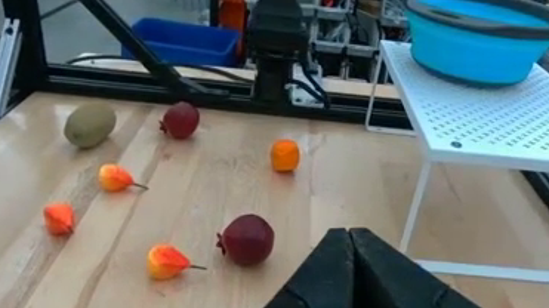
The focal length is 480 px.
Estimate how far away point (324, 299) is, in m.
0.070
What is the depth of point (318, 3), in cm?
219.8
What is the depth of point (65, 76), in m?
0.741
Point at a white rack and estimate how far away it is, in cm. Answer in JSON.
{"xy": [523, 126], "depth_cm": 46.1}
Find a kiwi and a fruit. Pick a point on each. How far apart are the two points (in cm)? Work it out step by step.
Kiwi: pixel (92, 120), depth ≈ 58.9 cm
Fruit: pixel (246, 239), depth ≈ 43.2 cm
Offset in the image plane ≈ 24.1 cm
Depth offset = 58.9 - 43.2 = 15.7 cm
Distance = √(offset in the image plane² + depth offset²) = √(24.1² + 15.7²) = 28.8 cm
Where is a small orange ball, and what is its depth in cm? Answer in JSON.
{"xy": [286, 153], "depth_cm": 58.8}
